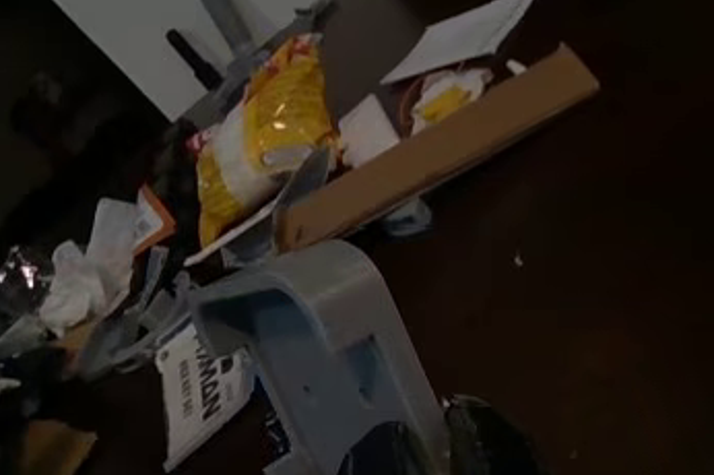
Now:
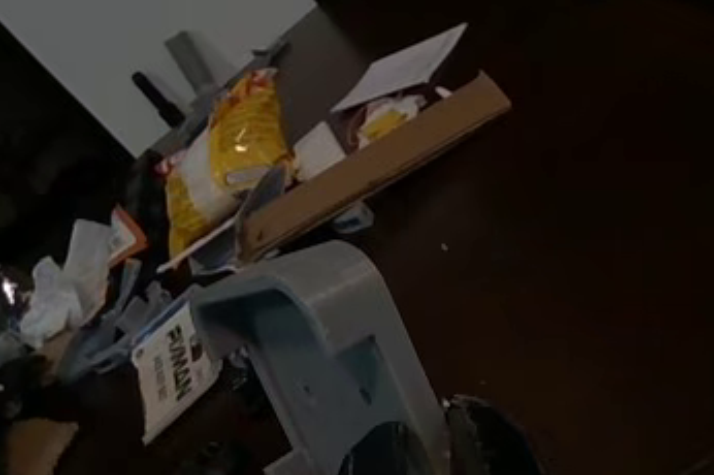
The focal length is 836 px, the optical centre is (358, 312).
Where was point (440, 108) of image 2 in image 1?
[511, 87]
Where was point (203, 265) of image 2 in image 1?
[237, 256]
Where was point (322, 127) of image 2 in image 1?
[372, 101]
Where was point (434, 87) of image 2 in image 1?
[504, 60]
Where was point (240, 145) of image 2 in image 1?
[279, 122]
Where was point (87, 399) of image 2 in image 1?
[111, 397]
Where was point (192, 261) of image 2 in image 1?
[225, 252]
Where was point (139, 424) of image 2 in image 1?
[161, 444]
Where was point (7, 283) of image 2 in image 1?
[26, 266]
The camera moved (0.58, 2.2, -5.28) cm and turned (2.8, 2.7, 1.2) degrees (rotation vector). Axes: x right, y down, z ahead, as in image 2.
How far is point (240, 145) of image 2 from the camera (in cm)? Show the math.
Match in image 1: (279, 122)
Lens distortion: small
Without the rotation = (279, 122) rotated by (-2.8, -2.7, -1.2) degrees = (236, 166)
Shift in y = 166 - 145 = 21 px
Pixels from centre = 166 - 312 = -146 px
Depth = (focal length × move down - pixels from centre × move ahead) / shift = (836 × 2.2 - (-146) × (-5.28)) / 21 = (1839.2 - 770.88) / 21 = 1068.32 / 21 = 50.9 cm
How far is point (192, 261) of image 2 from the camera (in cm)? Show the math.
Match in image 1: (225, 252)
Lens distortion: small
Without the rotation = (225, 252) rotated by (-2.8, -2.7, -1.2) degrees = (184, 296)
Shift in y = 296 - 261 = 35 px
Pixels from centre = 296 - 312 = -16 px
Depth = (focal length × move down - pixels from centre × move ahead) / shift = (836 × 2.2 - (-16) × (-5.28)) / 35 = (1839.2 - 84.48) / 35 = 1754.72 / 35 = 50.1 cm
